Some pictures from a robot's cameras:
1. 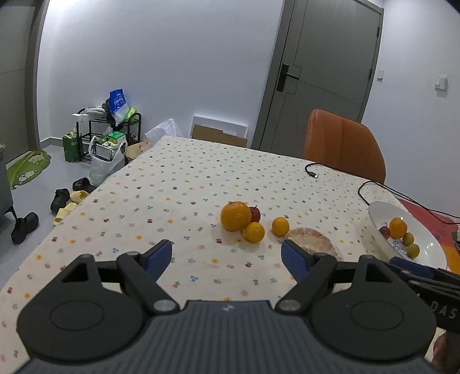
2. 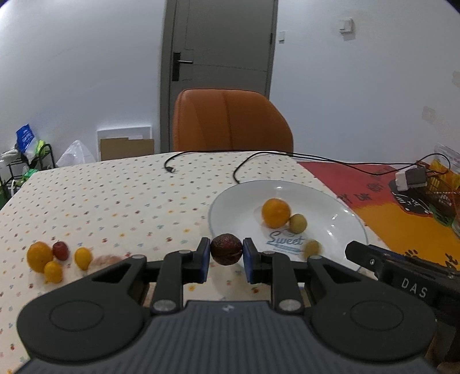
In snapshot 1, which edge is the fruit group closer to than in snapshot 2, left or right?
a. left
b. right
b. right
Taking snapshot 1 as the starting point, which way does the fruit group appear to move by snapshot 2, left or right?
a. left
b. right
a. left
